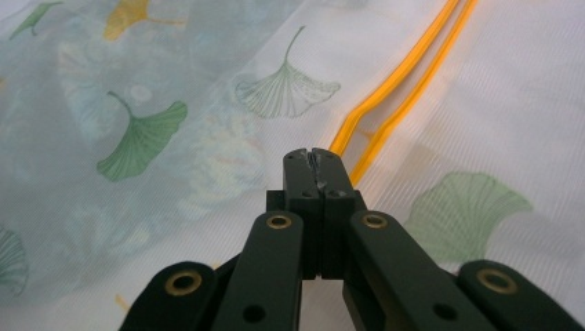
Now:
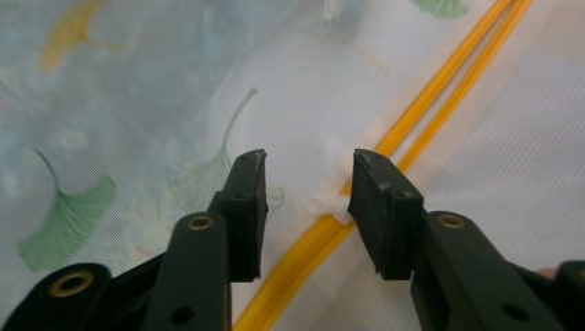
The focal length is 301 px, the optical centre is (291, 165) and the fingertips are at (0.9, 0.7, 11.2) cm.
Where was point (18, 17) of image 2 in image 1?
[79, 9]
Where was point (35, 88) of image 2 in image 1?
[101, 56]
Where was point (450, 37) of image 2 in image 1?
out of view
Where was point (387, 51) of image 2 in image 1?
[395, 6]
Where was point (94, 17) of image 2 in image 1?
[151, 2]
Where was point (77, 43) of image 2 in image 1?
[139, 21]
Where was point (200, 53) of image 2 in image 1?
[247, 21]
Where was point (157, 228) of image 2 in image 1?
[232, 138]
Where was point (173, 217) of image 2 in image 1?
[246, 131]
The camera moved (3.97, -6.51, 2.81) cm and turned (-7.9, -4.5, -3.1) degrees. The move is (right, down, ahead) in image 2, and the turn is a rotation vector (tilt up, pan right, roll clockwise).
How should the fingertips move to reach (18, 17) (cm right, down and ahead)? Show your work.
Same point in image 1: (79, 9)
Lens distortion: small
Without the rotation = (79, 9) rotated by (7.9, 4.5, 3.1) degrees = (106, -49)
Disparity in x = 106 - 18 = 88 px
Pixels from centre = 106 - 291 = -185 px
Depth = (focal length * move right - pixels from centre * move ahead) / disparity = (301 * 3.97 - (-185) * 2.81) / 88 = (1194.97 - (-519.85)) / 88 = 1714.82 / 88 = 19.5 cm
Right of the camera = (x - centre x) * depth / focal length = (18 - 291) * 19.5 / 301 = -17.7 cm
Down from the camera = (y - centre y) * depth / focal length = (17 - 165) * 19.5 / 301 = -9.6 cm
Offset = (right, down, depth) - fingertips = (-17.7, -9.6, 19.5) - (0.9, 0.7, 11.2) = (-18.6, -10.3, 8.3) cm
Would the fingertips close on that exact spot? no
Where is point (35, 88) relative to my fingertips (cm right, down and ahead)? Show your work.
Same point in image 1: (101, 56)
Lens distortion: small
Without the rotation = (101, 56) rotated by (7.9, 4.5, 3.1) degrees = (129, 3)
Disparity in x = 129 - 35 = 94 px
Pixels from centre = 129 - 291 = -162 px
Depth = (focal length * move right - pixels from centre * move ahead) / disparity = (301 * 3.97 - (-162) * 2.81) / 94 = (1194.97 - (-455.22)) / 94 = 1650.19 / 94 = 17.6 cm
Right of the camera: about -15.2 cm
Down from the camera: about -4.6 cm
Offset = (right, down, depth) - fingertips = (-15.2, -4.6, 17.6) - (0.9, 0.7, 11.2) = (-16.1, -5.3, 6.4) cm
Would the fingertips close on that exact spot? no
